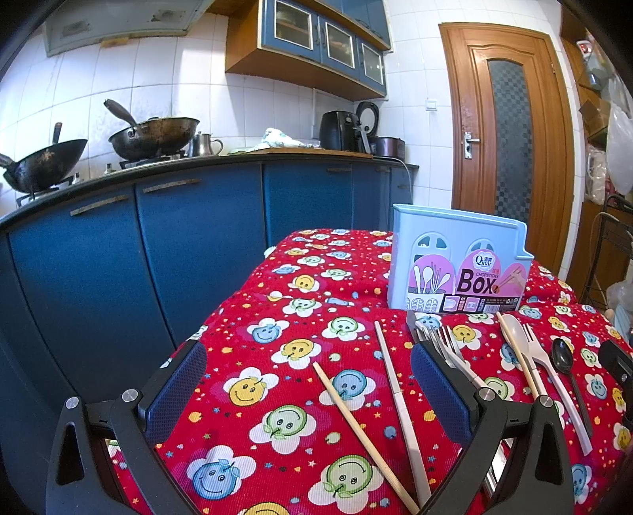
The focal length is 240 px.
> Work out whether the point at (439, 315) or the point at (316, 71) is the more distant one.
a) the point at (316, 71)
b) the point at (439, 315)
a)
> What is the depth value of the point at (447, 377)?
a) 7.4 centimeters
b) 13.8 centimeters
a)
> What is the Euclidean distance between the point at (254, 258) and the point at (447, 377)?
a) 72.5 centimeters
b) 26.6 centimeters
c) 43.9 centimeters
a)
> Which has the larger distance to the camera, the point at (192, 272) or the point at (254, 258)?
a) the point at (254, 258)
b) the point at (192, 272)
a)
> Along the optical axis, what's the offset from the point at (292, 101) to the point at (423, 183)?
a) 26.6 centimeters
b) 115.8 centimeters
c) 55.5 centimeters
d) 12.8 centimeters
a)
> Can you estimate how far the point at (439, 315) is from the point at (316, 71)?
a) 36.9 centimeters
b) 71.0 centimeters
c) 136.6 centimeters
c)
